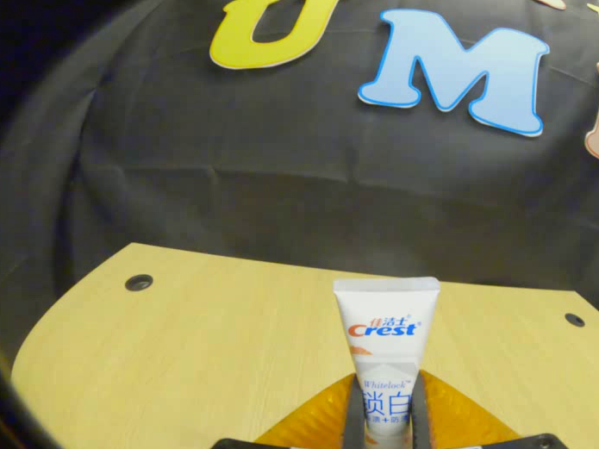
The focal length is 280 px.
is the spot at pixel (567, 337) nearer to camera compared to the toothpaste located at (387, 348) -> No
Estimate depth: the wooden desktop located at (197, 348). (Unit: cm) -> Close to 29.3 cm.
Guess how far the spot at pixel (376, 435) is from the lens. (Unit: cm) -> Around 9.1 cm.
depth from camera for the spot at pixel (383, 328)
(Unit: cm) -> It's about 9.2 cm away.
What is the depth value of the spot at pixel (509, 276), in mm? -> About 500 mm from the camera.
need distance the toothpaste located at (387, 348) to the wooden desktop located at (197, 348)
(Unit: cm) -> Approximately 28.3 cm.
